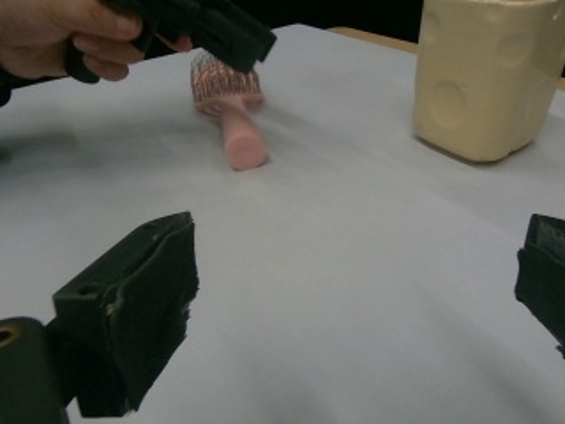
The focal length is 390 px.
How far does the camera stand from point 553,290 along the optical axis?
0.078 m

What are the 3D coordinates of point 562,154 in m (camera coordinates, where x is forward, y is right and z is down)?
(0.273, 0.213, -0.044)

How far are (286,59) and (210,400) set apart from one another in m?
0.455

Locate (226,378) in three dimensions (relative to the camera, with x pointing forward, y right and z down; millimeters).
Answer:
(168, -24, 72)

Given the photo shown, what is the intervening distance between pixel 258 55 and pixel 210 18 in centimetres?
3.6

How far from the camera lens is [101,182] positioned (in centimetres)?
31.2

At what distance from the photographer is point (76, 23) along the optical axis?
25.9 centimetres

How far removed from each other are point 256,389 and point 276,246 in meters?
0.087

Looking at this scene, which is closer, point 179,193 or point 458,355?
point 458,355

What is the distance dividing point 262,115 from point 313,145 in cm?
8.4

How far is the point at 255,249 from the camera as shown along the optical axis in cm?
23.0

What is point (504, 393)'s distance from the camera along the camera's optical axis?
0.146 metres

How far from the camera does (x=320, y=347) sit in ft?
0.569

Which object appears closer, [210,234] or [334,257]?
[334,257]

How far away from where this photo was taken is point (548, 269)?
0.079m

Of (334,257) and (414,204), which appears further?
(414,204)

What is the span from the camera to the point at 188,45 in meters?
0.278

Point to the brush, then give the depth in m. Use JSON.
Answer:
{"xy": [232, 106], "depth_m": 0.345}
